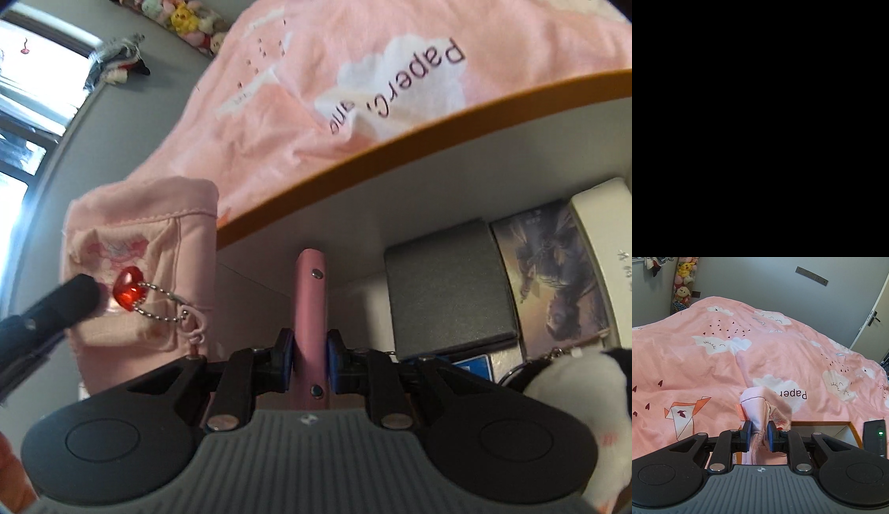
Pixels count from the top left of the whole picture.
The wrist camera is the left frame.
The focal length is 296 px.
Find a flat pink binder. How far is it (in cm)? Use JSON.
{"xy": [312, 284], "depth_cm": 14.3}
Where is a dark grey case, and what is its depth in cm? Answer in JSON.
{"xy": [447, 293], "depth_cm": 15.8}
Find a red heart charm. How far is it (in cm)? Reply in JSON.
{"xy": [129, 293], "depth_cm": 11.0}
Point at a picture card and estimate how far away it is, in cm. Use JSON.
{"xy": [553, 277], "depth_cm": 12.9}
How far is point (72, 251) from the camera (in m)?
0.11
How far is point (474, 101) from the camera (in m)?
0.18
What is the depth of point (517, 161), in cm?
11.3
